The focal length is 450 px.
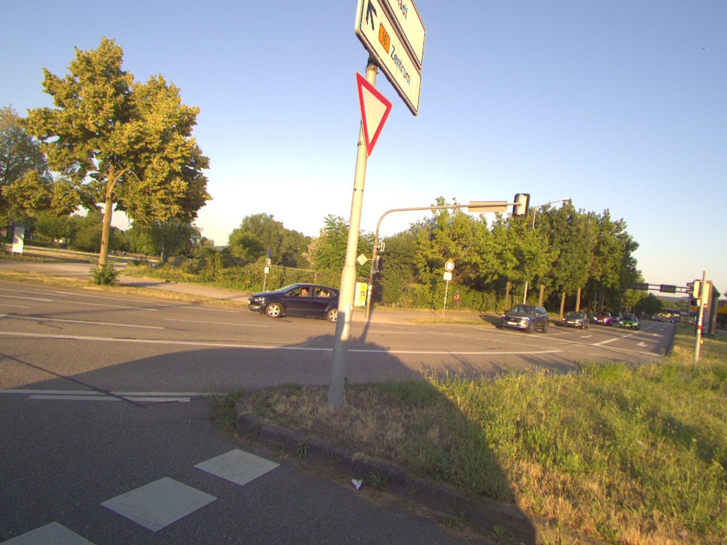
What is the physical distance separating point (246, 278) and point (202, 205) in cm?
828

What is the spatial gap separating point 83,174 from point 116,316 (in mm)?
11724

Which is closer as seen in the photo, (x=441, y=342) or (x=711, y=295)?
(x=441, y=342)

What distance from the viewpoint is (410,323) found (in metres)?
23.6

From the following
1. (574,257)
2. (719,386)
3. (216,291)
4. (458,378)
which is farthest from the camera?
(574,257)

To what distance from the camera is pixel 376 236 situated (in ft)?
109

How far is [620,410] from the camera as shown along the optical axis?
6235 millimetres

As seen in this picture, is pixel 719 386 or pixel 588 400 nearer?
pixel 588 400

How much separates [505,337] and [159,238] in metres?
40.8

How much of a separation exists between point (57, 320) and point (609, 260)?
56.3 meters

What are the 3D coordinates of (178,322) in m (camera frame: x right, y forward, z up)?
(-5.01, 12.13, -1.32)

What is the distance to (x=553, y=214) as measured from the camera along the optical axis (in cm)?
4169

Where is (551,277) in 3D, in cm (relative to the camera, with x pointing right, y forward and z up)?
(1718, 4094, -44)

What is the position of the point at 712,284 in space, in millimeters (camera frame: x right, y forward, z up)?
(13294, 17093, -460)

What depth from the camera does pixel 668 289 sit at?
74.3m

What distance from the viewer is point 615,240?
54.9 meters

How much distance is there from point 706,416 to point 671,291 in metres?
81.6

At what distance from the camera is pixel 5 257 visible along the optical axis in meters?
27.7

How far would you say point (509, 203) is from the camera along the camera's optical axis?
19133mm

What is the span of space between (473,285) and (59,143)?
32385mm

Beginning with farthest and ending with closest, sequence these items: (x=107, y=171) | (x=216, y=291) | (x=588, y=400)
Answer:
1. (x=216, y=291)
2. (x=107, y=171)
3. (x=588, y=400)

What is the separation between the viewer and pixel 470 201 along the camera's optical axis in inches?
788
